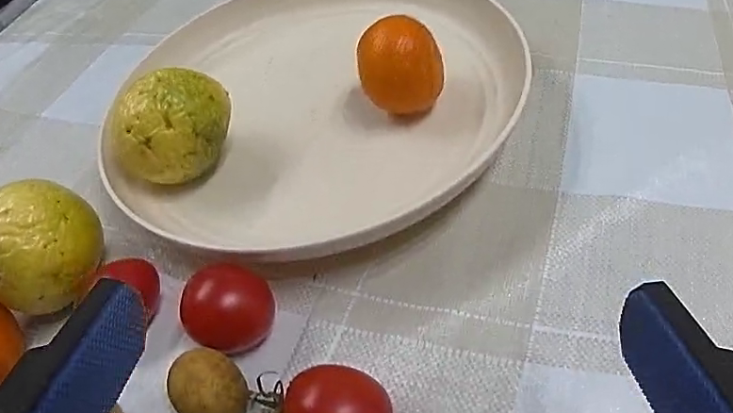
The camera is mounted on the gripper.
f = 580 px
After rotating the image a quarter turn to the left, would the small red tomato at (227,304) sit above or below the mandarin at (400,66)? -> below
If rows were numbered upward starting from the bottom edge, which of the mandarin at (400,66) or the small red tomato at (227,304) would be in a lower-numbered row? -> the small red tomato
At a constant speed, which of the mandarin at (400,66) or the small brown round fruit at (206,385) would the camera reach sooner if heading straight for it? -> the small brown round fruit
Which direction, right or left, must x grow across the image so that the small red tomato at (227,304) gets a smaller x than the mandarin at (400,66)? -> right
